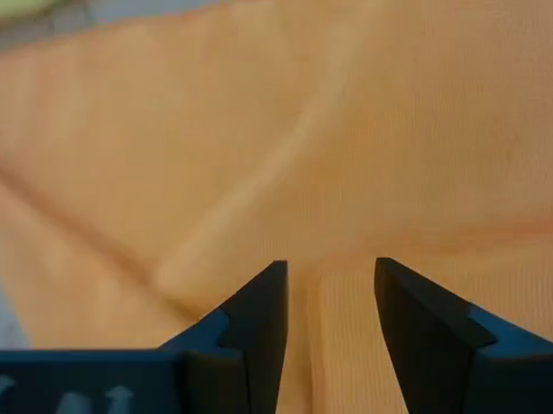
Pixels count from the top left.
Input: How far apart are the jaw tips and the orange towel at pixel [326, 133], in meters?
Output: roughly 0.078 m
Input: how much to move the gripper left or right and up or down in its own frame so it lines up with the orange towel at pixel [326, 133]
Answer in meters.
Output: right: 0.004 m; up: 0.031 m
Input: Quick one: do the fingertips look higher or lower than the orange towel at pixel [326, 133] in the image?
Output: lower
